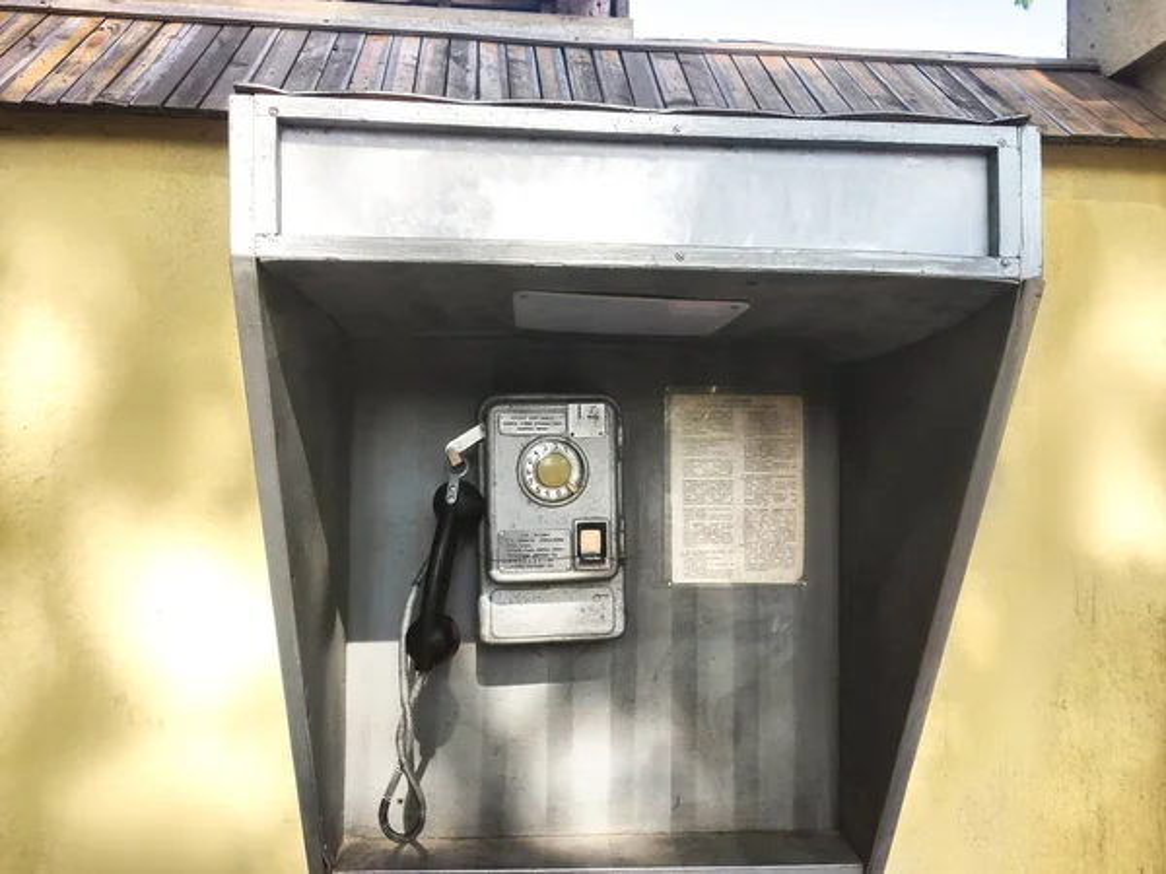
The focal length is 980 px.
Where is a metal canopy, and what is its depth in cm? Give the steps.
Position in the image: (634, 214)
Edge pixels: (238, 191), (1036, 232)
Span in pixels = √((1036 − 238)² + (232 − 191)²) = 799 px
True span ≈ 78.3 cm
Distance = focal length × true span / span in pixels = 980 × 78.3 / 799 = 96.0 cm
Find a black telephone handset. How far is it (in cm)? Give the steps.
Position in the image: (438, 571)
Edge pixels: (422, 672), (463, 480)
Span in pixels = √((463 − 422)² + (672 − 480)²) = 196 px
True span ≈ 24.9 cm
Distance = focal length × true span / span in pixels = 980 × 24.9 / 196 = 124.5 cm
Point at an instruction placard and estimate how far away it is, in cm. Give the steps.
Position in the image: (735, 488)
Edge pixels: (733, 395), (737, 583)
Span in pixels = √((737 − 733)² + (583 − 395)²) = 188 px
True span ≈ 25.8 cm
Distance = focal length × true span / span in pixels = 980 × 25.8 / 188 = 134.5 cm
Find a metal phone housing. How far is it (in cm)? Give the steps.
Position in the image: (550, 521)
Edge pixels: (550, 641), (552, 397)
Span in pixels = √((552 − 550)² + (641 − 397)²) = 244 px
True span ≈ 31.6 cm
Distance = focal length × true span / span in pixels = 980 × 31.6 / 244 = 126.9 cm
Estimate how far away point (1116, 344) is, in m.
1.583
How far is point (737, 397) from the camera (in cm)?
134.3
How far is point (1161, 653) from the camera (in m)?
1.587
